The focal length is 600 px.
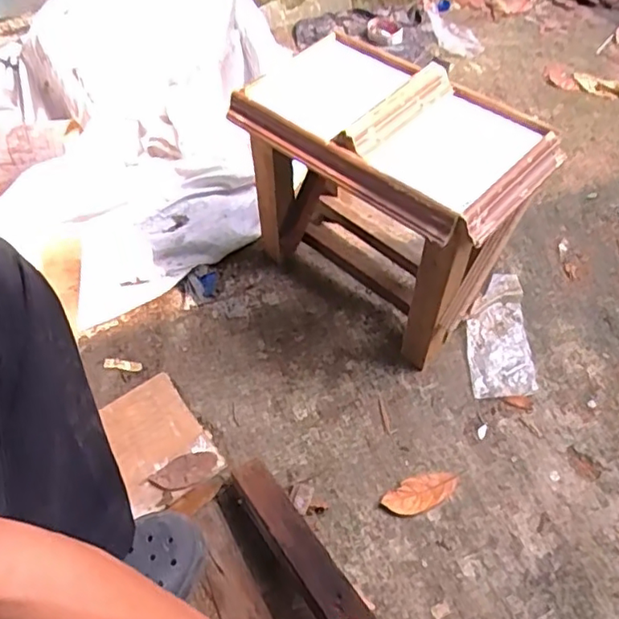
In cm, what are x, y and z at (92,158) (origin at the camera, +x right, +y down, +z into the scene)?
(-39.3, -27.2, 108.1)

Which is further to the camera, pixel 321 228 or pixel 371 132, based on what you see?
pixel 321 228

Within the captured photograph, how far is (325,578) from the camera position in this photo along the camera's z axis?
2.022 ft

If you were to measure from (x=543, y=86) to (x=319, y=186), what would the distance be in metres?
0.72

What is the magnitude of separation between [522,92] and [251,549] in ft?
3.62

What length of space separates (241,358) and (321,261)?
21.4cm

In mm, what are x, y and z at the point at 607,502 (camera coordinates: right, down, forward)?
(369, 238, 742)

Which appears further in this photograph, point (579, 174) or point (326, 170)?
point (579, 174)

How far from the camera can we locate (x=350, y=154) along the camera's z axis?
0.68 meters

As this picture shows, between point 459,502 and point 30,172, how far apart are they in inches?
34.12

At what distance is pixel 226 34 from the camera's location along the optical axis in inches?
44.75

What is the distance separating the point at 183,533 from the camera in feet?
2.25

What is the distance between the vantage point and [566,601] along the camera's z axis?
0.68 metres

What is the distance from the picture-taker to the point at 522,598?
26.79 inches

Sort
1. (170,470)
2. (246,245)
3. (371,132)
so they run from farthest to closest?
(246,245)
(170,470)
(371,132)

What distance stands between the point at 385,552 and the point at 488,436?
0.21 meters

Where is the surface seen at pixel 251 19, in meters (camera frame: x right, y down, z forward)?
(-0.115, -0.572, 1.183)

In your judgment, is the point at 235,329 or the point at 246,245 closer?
the point at 235,329

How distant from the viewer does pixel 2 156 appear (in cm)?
103.1

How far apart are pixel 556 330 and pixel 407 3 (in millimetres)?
1064

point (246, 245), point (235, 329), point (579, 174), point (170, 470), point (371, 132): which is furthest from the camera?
point (579, 174)

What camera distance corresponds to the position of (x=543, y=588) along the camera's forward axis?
0.69 meters

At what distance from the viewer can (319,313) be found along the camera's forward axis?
3.077 ft
